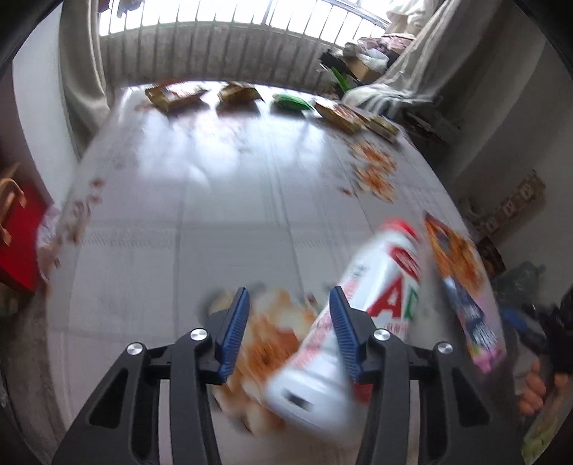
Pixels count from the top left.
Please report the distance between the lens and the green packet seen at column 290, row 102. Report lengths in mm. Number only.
349
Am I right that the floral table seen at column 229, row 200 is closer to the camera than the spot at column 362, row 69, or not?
yes
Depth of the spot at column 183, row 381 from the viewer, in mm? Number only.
52
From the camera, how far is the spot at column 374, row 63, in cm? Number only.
95.1
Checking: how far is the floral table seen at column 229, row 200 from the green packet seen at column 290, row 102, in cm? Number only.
26.4
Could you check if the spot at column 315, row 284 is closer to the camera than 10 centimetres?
no
